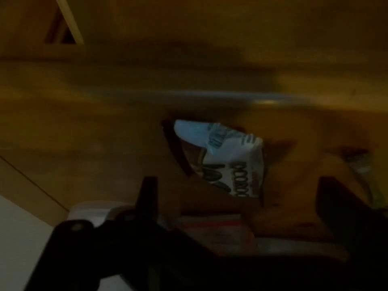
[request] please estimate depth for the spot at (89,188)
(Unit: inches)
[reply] 15.2 inches
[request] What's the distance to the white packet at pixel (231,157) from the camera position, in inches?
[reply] 9.4 inches
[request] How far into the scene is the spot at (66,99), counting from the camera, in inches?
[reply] 8.8 inches
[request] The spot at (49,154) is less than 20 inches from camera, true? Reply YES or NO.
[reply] YES
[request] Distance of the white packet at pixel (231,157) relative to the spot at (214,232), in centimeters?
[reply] 22.0 centimeters
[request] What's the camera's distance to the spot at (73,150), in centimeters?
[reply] 29.5 centimeters
